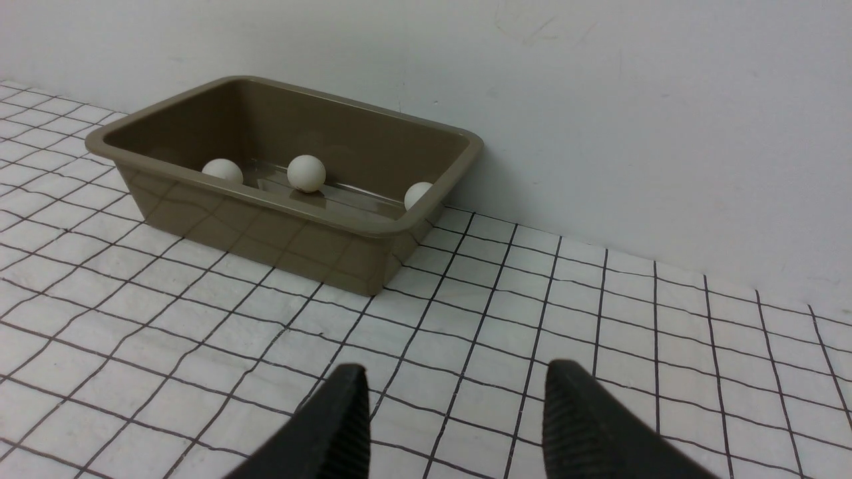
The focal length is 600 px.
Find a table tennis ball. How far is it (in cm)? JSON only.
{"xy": [306, 170], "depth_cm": 64.1}
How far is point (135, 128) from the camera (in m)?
0.561
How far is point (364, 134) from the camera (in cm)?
65.1
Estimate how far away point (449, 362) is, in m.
0.468
